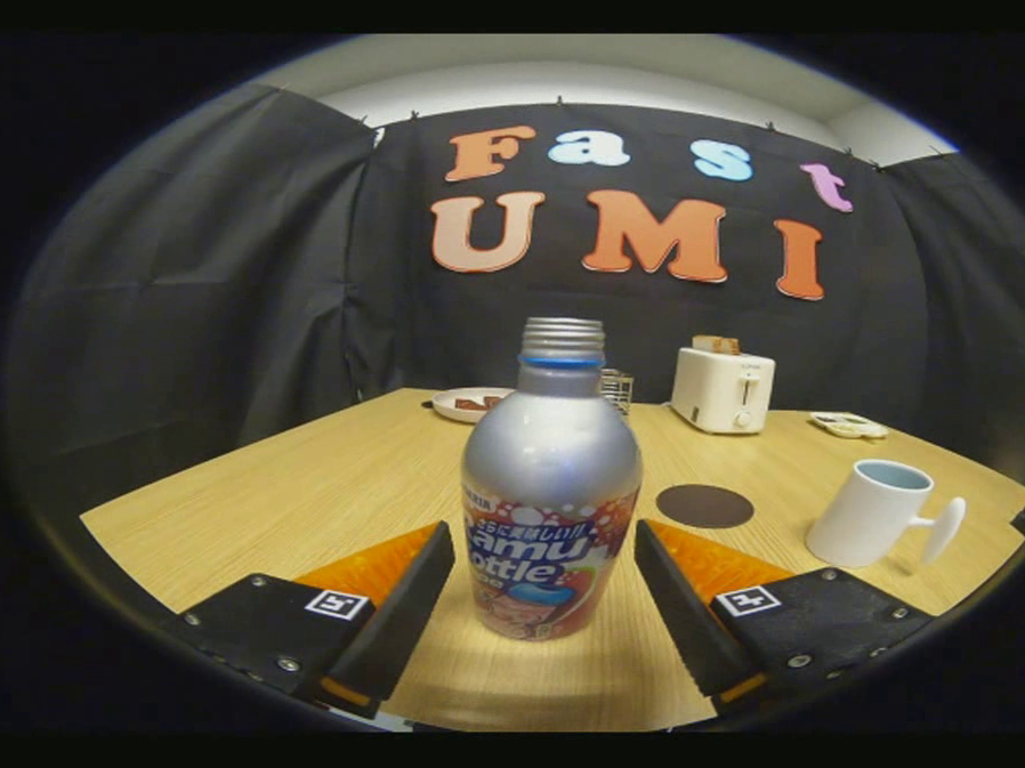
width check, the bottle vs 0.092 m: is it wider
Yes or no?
No
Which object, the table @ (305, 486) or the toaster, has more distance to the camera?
The toaster
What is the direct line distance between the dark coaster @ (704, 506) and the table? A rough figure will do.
0.38 m
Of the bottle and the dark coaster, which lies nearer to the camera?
The bottle
